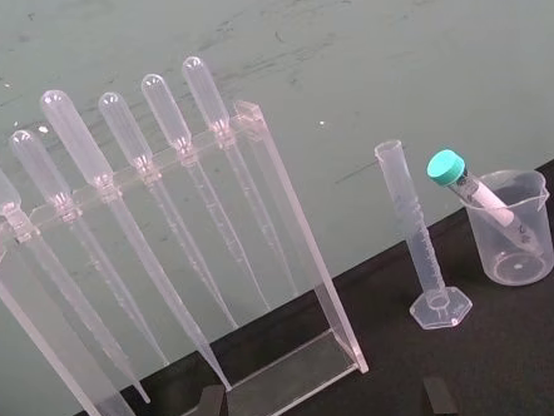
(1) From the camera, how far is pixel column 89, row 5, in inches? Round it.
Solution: 21 in
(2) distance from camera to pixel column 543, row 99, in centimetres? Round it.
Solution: 71 cm
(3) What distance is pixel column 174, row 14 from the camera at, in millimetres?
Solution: 553 mm
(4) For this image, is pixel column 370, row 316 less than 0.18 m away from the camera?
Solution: No
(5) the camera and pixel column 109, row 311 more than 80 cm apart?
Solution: No
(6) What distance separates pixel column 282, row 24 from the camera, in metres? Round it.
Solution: 0.58 m
